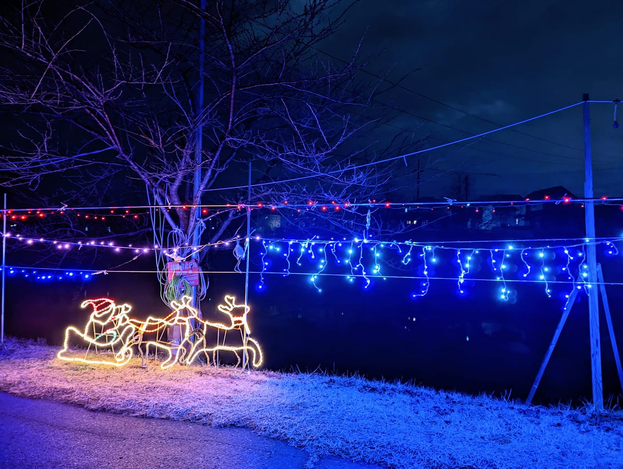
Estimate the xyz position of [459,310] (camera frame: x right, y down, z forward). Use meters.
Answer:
(6.94, 3.55, 18.12)

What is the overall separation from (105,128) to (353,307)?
15.0 meters

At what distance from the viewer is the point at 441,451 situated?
11.6 feet

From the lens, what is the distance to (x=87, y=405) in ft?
14.5

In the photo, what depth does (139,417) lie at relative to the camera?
4.15 meters

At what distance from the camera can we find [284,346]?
12.3 metres

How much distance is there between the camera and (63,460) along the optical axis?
10.6 ft

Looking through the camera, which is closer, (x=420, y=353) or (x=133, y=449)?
(x=133, y=449)

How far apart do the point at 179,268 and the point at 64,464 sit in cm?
393

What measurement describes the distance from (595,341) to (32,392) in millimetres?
7747

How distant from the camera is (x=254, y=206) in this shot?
632 cm

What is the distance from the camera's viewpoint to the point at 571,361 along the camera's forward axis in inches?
436

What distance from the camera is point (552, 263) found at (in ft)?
70.9

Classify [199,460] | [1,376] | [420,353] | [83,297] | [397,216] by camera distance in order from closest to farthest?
[199,460]
[1,376]
[420,353]
[83,297]
[397,216]

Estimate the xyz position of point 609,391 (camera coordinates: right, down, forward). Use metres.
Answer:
(6.54, 3.45, 8.48)

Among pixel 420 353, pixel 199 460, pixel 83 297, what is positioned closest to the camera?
pixel 199 460

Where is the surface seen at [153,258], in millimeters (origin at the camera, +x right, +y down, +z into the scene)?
(-5420, 808, 13203)

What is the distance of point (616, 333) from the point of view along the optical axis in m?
13.3

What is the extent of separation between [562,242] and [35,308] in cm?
2567

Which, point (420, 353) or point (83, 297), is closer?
point (420, 353)

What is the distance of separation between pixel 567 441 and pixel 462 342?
9.80 m

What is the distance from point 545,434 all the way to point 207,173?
233 inches

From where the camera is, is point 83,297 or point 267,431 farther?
point 83,297
